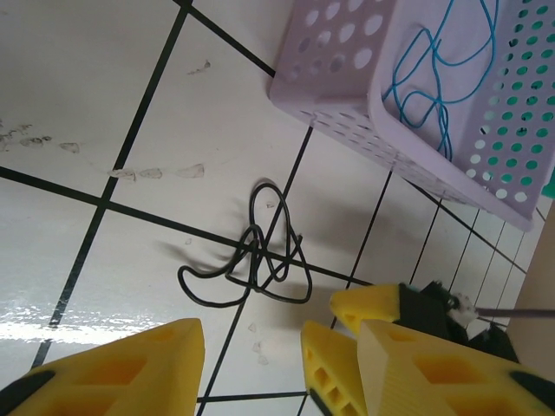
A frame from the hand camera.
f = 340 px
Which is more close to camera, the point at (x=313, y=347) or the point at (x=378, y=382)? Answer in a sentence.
From the camera's viewpoint, the closer of the point at (x=313, y=347) and the point at (x=378, y=382) is the point at (x=378, y=382).
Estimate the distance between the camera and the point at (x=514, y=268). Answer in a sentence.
From the lens, the point at (x=514, y=268) is about 553 mm away.
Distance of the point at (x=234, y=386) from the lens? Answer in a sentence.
The distance from the camera to the point at (x=234, y=386) is 229 mm.
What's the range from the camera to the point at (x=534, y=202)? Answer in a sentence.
The point at (x=534, y=202) is at a depth of 287 mm.
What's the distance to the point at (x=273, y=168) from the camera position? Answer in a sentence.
The distance between the camera and the point at (x=273, y=168) comes out to 211 mm.
